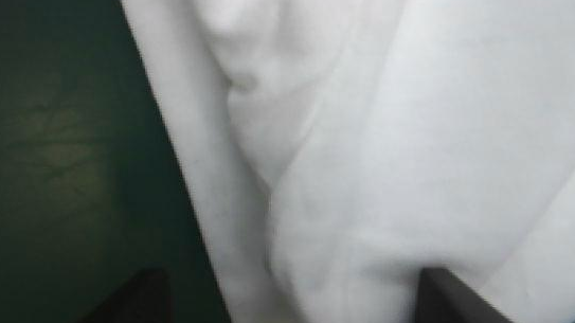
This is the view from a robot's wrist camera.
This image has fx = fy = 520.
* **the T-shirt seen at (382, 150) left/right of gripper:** right
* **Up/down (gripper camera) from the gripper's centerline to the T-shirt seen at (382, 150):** up
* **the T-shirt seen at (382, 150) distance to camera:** 114 millimeters
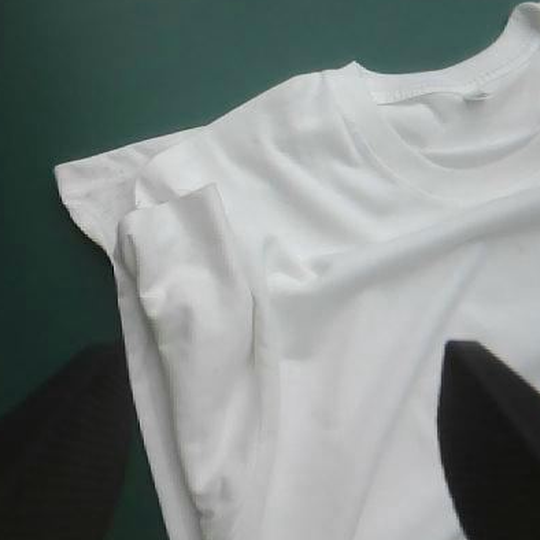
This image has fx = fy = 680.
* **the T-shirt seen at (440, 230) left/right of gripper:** right
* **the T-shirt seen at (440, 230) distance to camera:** 407 millimeters
